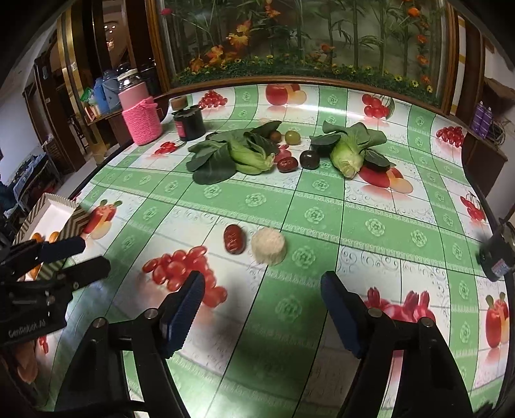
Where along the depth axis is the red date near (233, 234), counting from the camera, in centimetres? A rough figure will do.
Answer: The depth is 17 centimetres.
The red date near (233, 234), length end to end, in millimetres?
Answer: Around 28 millimetres long.
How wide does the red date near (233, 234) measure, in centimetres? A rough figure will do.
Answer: 2 centimetres or so.
